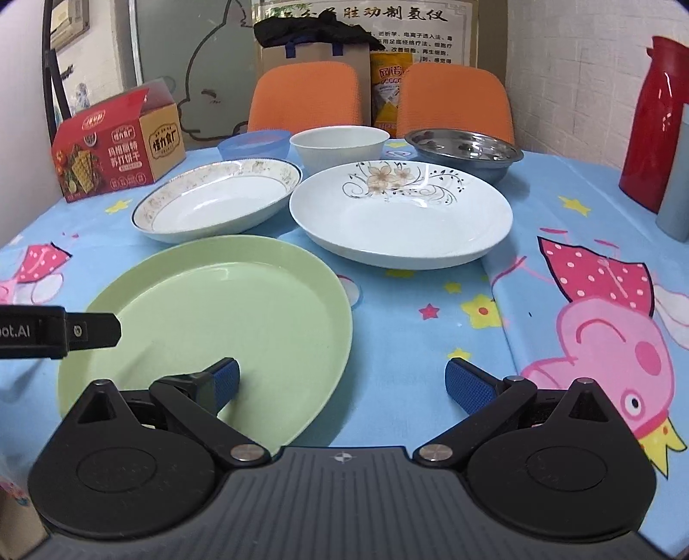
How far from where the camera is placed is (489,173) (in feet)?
1.001

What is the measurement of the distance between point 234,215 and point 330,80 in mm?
718

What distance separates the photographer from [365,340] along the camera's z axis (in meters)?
0.172

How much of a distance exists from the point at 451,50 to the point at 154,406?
1.478m

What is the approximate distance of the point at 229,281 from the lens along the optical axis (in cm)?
21.2

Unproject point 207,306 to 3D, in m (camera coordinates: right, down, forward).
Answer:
(-0.089, 0.016, 0.195)

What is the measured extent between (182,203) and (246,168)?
3.31 inches

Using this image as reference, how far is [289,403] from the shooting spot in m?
0.141

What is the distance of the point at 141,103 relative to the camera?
1.128ft

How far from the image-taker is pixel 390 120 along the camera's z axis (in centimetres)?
113.6

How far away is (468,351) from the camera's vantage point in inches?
6.34

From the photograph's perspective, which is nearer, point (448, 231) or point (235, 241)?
point (235, 241)

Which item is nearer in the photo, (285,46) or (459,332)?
(459,332)

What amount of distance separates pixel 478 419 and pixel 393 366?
0.298ft

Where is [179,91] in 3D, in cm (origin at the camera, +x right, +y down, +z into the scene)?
(-84.5, -97.2, 126.9)

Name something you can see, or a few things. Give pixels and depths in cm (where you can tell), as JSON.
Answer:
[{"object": "green plate", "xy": [224, 319], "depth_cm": 18.6}, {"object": "grey cup", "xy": [678, 185]}, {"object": "red thermos", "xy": [659, 121]}, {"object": "red cracker box", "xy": [116, 155], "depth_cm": 37.2}, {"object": "steel bowl", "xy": [463, 151]}, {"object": "white bowl", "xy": [340, 144]}]

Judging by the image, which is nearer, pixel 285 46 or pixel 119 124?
pixel 119 124

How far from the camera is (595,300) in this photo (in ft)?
0.597
